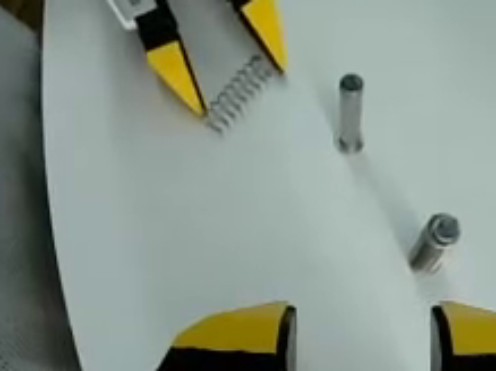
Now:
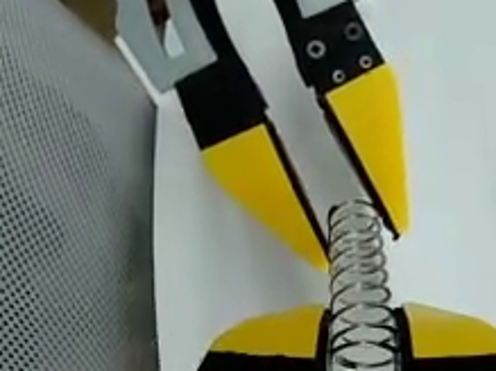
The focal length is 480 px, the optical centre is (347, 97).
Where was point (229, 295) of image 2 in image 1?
[104, 184]
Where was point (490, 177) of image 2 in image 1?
[307, 64]
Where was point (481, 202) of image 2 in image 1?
[299, 84]
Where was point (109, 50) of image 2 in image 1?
out of view
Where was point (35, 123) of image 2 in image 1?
out of view
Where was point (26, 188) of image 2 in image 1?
out of view
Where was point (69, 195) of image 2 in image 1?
out of view
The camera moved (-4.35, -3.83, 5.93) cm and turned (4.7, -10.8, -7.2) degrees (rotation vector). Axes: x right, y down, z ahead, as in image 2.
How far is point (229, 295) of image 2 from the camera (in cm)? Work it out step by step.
In image 1: (104, 184)
Lens distortion: too large to triangulate
Estimated depth ~ 21.4 cm
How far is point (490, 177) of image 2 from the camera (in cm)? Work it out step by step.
In image 1: (307, 64)
Lens distortion: too large to triangulate
Estimated depth ~ 24.8 cm
